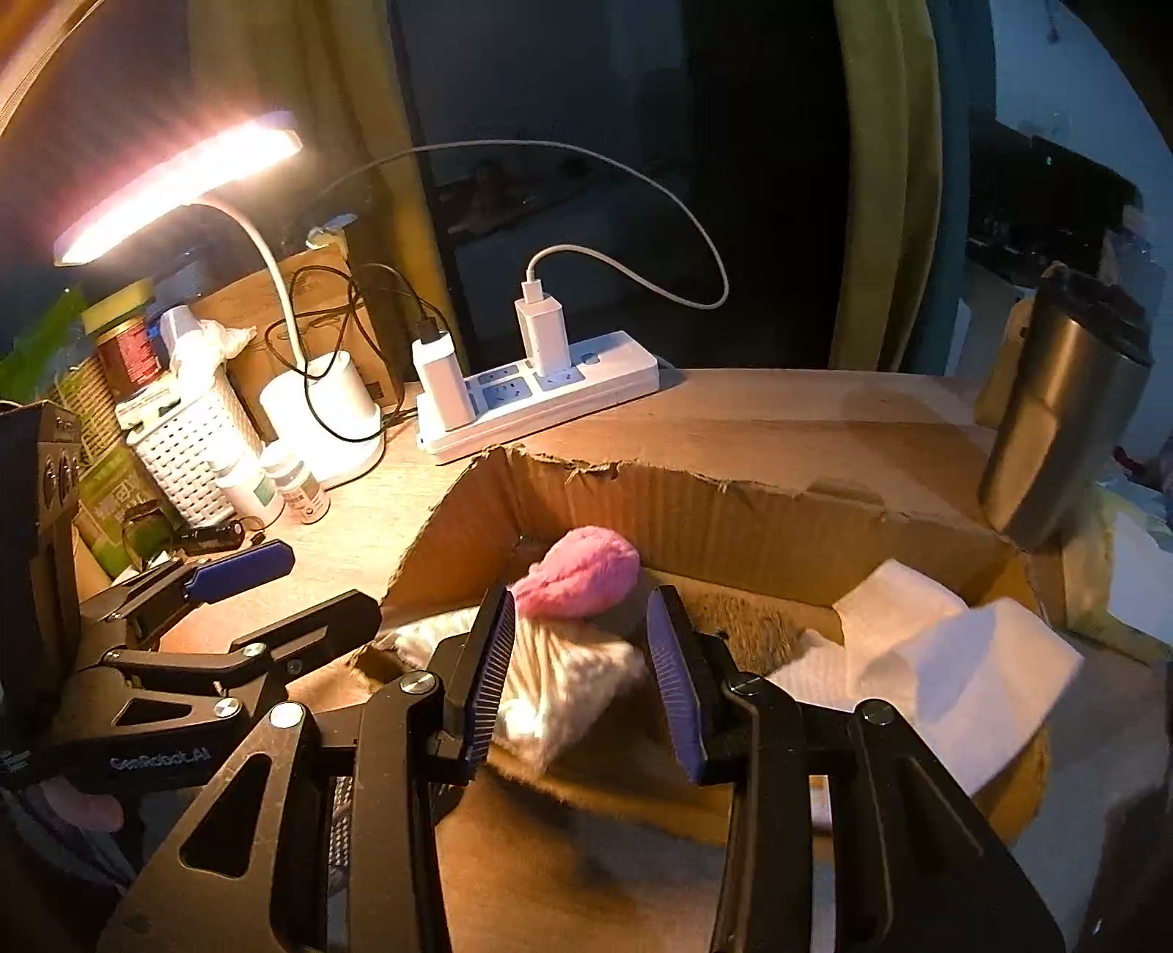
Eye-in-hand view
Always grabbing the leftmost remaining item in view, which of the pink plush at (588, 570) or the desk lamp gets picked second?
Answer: the pink plush
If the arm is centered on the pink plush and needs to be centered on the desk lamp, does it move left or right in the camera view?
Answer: left
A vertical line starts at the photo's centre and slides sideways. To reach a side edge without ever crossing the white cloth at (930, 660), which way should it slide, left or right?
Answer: left
